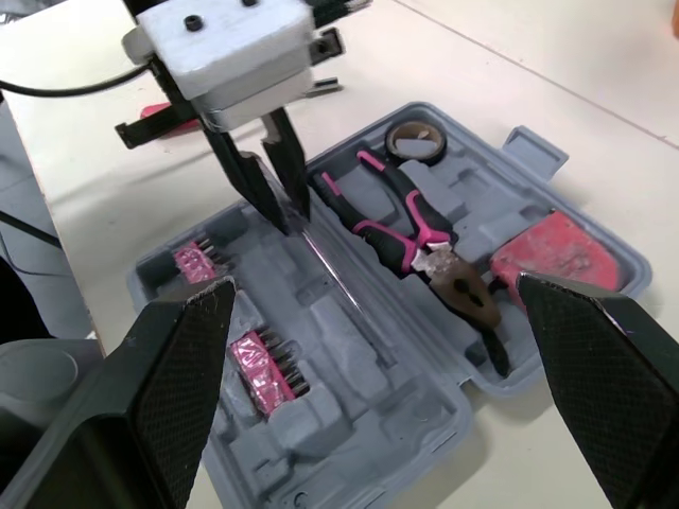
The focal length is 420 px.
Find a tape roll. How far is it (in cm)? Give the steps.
Location: (411, 140)
Edges: (385, 140), (445, 144)
Span in pixels = sqrt((445 - 385)**2 + (144 - 140)**2) = 60 px
Real span ~ 4.4 cm
Distance from the camera = focal length * real span / span in pixels = 420 * 4.4 / 60 = 30.8 cm
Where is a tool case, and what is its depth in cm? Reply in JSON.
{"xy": [380, 350], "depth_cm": 22.5}
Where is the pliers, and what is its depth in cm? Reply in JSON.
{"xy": [425, 253], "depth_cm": 25.2}
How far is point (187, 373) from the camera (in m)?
0.072
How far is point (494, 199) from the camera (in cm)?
26.9
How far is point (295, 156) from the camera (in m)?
0.242
